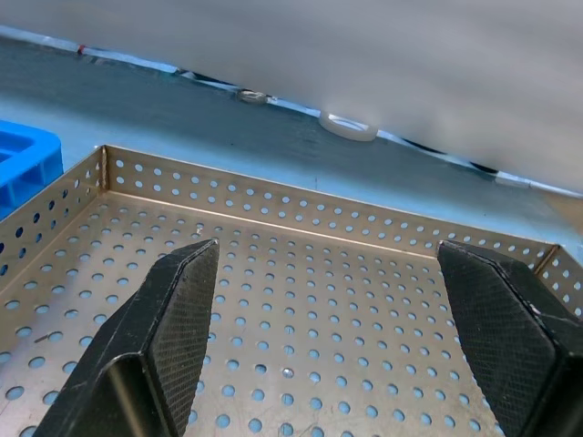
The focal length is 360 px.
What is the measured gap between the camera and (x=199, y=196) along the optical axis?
29.1cm

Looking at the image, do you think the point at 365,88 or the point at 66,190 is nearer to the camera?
the point at 66,190

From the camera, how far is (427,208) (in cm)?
40.4

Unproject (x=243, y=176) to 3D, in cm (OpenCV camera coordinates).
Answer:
(-3.3, -3.5, 28.7)

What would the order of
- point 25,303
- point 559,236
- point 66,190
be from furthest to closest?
point 559,236, point 66,190, point 25,303

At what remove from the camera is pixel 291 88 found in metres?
0.561

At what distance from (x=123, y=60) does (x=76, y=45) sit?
6.9 centimetres

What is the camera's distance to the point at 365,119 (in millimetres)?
567

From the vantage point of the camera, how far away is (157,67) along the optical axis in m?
0.589

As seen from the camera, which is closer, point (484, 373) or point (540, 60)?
point (484, 373)

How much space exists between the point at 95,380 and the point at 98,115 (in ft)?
1.365

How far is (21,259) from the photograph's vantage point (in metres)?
0.196

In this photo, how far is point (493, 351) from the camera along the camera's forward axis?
0.075 meters

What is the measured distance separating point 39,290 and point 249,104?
433 millimetres

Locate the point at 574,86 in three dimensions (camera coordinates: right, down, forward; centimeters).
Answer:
(40.3, -18.6, 49.0)

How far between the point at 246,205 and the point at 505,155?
464 mm

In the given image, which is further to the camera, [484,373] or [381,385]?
[381,385]

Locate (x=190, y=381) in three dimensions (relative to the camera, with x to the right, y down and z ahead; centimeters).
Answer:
(-2.0, 3.4, 7.6)

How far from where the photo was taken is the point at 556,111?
0.509m

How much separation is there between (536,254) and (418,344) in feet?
0.594

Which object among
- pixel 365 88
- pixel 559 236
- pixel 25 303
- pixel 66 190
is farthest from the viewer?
pixel 365 88

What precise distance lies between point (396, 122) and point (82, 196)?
1.522 ft

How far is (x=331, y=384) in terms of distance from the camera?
0.191 metres
